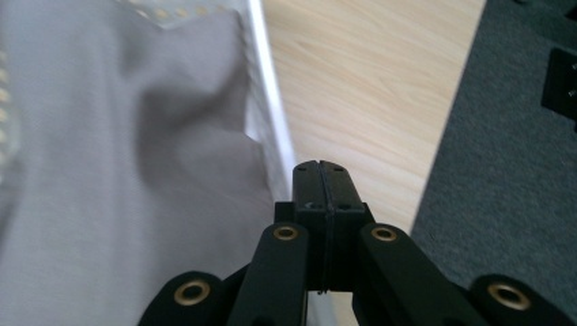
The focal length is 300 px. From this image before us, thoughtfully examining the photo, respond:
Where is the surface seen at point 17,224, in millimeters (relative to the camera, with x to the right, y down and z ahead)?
(-156, 35, 169)

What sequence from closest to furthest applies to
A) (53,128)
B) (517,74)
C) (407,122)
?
(53,128) → (407,122) → (517,74)

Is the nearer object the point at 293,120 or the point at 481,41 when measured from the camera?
the point at 293,120

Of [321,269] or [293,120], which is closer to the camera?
[321,269]

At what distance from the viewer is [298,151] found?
8.19 inches

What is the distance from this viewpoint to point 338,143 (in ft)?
0.697

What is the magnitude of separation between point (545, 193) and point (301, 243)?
1.276 meters

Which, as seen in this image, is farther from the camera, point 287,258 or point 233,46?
point 233,46

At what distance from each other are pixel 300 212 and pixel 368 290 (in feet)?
0.081

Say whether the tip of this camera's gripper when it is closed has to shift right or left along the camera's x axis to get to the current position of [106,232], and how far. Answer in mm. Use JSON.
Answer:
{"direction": "left", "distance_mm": 113}

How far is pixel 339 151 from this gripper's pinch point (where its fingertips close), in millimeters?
104

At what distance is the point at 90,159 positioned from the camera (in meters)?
0.180

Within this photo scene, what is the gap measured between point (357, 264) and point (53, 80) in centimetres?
22.0

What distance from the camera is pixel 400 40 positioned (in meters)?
0.251

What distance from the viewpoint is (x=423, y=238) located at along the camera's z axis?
2.965 ft

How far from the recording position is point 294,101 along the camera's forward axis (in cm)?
22.1

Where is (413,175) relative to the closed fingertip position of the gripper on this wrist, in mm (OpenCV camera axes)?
(81, 0, 98)

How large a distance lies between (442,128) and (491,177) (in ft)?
3.143

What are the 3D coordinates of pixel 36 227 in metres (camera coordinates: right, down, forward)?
(-0.145, 0.037, 0.169)

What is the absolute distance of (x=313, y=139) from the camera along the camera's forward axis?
0.695 ft

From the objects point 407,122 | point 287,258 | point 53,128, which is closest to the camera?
point 287,258

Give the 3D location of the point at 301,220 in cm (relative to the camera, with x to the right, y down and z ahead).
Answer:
(0.4, 1.5, 7.9)

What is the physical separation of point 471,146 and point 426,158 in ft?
3.189

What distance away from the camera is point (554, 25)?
124.6 centimetres

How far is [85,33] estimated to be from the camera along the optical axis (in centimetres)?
19.9

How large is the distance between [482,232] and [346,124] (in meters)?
0.945

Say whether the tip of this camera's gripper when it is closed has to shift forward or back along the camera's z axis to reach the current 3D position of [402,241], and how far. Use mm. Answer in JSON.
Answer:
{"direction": "back", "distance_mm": 44}
